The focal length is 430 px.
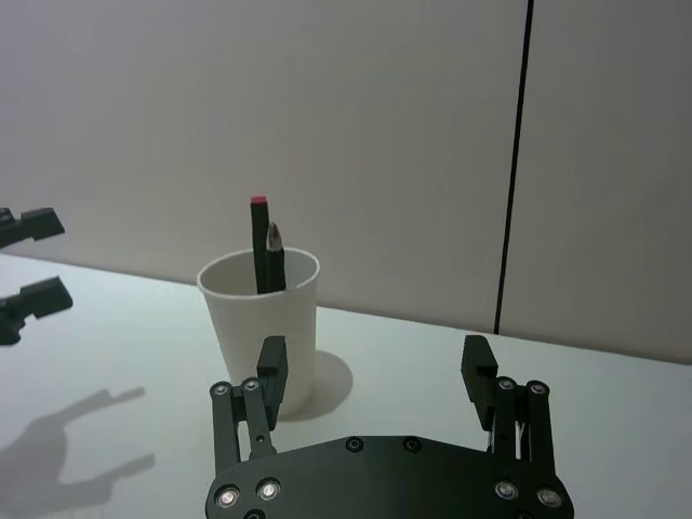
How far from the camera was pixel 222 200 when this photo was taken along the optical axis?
487mm

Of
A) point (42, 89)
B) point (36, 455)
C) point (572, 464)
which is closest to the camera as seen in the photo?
point (572, 464)

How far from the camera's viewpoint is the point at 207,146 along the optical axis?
46.6cm

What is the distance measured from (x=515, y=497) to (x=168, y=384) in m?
0.337

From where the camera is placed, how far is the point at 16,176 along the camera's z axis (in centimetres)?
60.3

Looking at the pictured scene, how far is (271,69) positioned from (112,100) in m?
0.217

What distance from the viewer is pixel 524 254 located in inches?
15.14

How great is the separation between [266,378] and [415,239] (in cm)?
28.8

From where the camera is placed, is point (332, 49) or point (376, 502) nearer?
point (376, 502)

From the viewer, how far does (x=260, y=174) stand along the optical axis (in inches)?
17.94

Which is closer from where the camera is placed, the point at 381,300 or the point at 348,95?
the point at 348,95

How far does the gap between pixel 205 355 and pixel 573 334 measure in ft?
1.146

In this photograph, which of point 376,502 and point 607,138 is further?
point 607,138

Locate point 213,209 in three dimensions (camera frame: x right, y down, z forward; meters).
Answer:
(-0.157, -0.059, 0.497)

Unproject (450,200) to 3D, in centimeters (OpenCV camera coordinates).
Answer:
(9.4, -5.4, 39.1)

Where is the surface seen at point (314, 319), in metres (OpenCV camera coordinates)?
(-0.025, 0.045, 0.318)

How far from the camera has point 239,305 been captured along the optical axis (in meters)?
0.271

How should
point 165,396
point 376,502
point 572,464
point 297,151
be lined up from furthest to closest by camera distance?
point 297,151, point 165,396, point 572,464, point 376,502

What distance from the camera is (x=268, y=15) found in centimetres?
38.4

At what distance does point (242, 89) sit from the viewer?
42.3 centimetres

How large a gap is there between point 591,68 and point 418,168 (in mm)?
151

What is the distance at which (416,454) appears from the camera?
0.367 ft

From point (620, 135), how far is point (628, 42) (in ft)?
0.211
